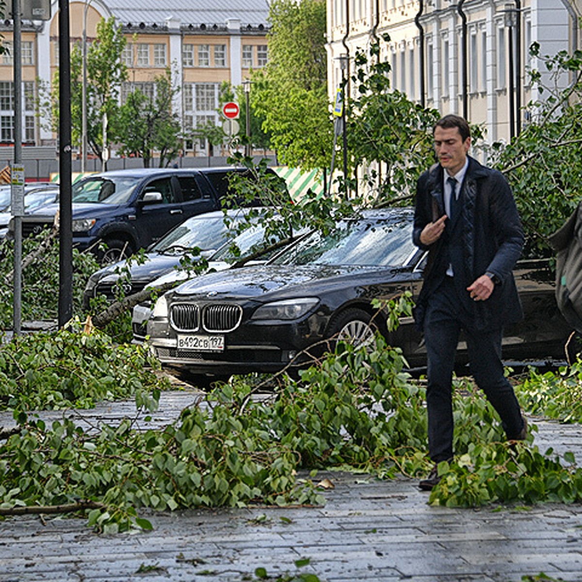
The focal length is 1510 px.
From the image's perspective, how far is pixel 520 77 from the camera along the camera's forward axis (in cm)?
4603

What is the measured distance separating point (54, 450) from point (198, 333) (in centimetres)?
492

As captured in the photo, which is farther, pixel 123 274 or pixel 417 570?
pixel 123 274

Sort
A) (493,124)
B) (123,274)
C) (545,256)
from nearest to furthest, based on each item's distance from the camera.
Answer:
(545,256) → (123,274) → (493,124)

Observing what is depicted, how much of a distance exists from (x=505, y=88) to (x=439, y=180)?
152ft

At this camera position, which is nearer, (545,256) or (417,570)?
(417,570)

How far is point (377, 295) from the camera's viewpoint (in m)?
12.3

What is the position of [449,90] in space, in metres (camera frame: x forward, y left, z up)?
(60.84, -6.38, 8.06)

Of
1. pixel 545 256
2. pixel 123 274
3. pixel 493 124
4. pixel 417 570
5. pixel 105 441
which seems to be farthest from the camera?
pixel 493 124

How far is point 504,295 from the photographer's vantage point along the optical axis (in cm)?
730

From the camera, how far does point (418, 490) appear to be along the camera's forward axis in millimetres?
7297

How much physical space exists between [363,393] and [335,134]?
1408 inches

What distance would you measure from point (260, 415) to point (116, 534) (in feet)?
6.26

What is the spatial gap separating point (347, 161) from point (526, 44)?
343 inches

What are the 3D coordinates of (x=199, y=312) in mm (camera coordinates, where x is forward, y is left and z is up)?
(12320, 746, -172)

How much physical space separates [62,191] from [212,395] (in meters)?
8.27

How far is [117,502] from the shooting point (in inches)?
265

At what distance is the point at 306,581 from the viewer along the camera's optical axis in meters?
5.05

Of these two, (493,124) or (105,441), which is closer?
(105,441)

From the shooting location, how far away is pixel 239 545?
601 centimetres

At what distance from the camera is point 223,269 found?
49.3 ft

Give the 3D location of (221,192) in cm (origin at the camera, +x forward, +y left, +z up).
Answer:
(2739, 125, 178)

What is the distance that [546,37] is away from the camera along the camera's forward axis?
48.8 m
